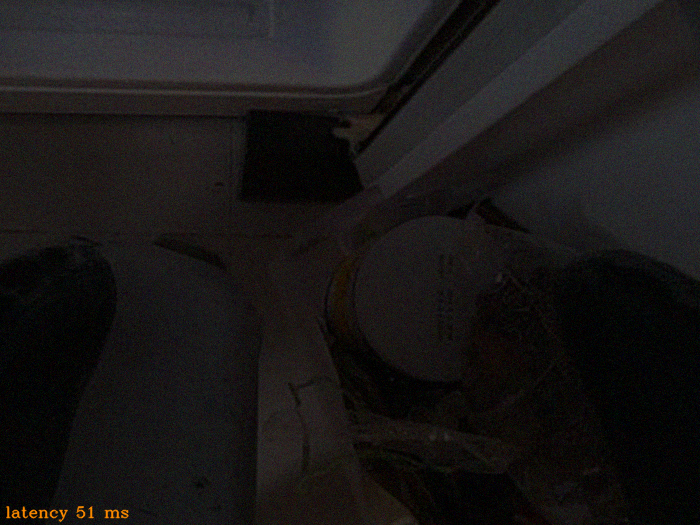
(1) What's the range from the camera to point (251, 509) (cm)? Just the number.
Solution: 10.9
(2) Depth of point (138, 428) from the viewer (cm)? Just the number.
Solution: 10.4
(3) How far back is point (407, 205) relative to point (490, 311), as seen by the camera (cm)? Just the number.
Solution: 10.9
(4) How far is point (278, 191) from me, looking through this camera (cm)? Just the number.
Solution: 47.0
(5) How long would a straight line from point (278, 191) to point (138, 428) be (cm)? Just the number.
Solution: 37.4
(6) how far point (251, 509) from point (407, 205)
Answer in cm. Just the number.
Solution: 28.6
